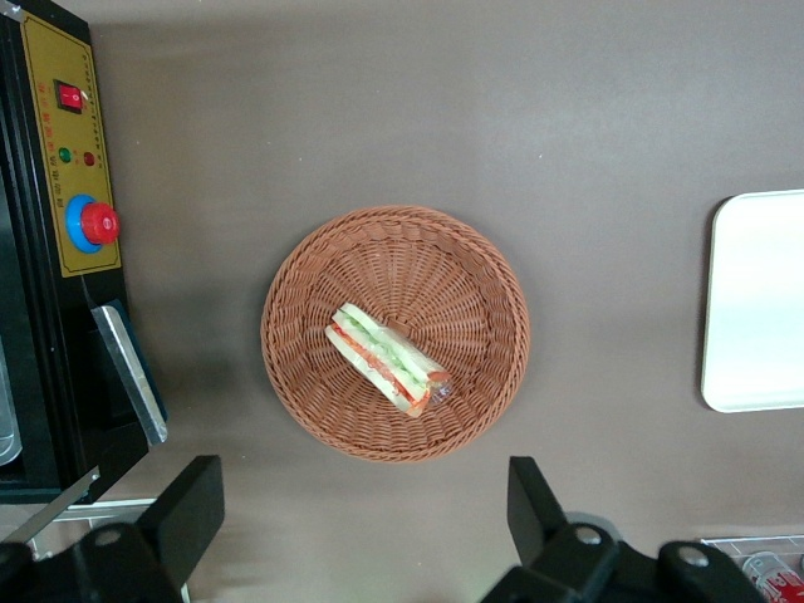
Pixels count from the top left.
Q1. Right or left: which way to slide the gripper toward the basket near x=302, y=314?
A1. Left

Q2. Robot self-check: advance 0.3 m in gripper direction; still short of the basket near x=302, y=314?
A2. Yes

